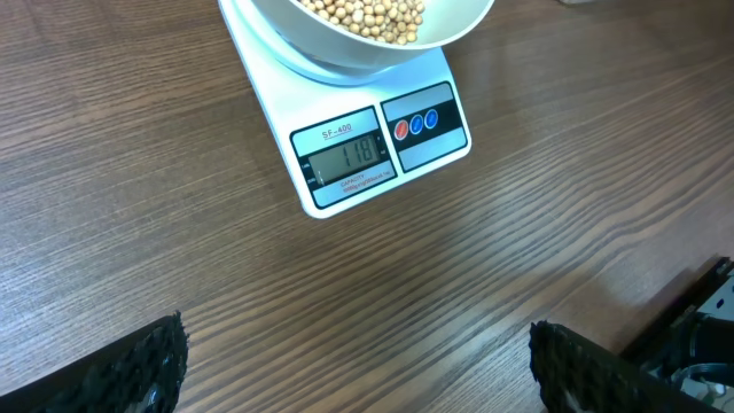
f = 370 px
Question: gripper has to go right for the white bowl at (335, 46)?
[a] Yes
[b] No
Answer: [b]

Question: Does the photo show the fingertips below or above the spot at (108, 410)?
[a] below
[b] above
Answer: [b]

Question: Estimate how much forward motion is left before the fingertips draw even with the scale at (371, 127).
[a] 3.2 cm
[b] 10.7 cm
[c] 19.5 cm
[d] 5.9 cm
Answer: [c]

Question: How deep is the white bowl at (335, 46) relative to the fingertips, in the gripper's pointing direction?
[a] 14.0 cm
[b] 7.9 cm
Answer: [a]

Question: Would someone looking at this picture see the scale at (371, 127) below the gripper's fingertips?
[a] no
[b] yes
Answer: [a]

